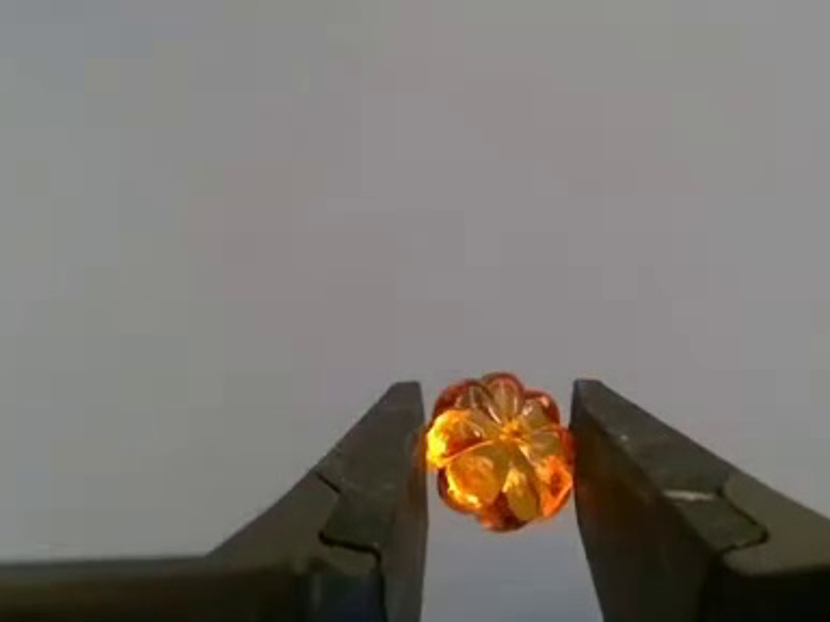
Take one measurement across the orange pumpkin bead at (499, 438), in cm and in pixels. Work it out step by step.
Physical span ~ 2.1 cm
Opposite edges: (499, 374), (499, 530)
Apparent span = 530 - 374 = 156 px
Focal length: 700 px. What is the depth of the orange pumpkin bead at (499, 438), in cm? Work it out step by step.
Distance = focal length * physical span / apparent span = 700 * 2.1 / 156 = 9.4 cm
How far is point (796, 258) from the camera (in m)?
0.24
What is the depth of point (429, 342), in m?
0.21
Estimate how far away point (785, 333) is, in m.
0.23
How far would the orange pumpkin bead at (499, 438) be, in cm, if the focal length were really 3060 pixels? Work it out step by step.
Distance = focal length * physical span / apparent span = 3060 * 2.1 / 156 = 41.2 cm
